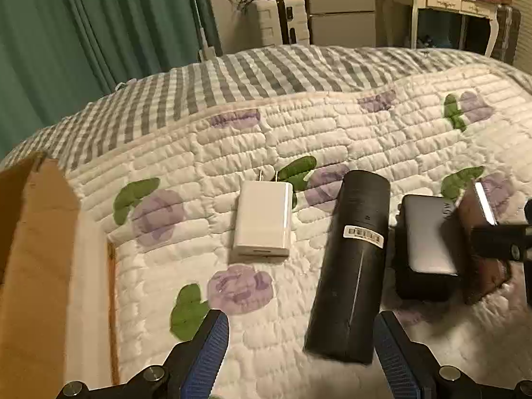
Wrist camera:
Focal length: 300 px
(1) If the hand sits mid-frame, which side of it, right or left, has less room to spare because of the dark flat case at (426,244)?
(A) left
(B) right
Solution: B
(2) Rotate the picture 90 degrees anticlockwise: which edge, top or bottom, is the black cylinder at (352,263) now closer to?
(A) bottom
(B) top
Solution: B
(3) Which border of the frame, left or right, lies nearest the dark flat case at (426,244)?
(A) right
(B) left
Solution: A
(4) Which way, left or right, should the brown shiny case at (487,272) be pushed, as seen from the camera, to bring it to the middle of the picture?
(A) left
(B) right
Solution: A
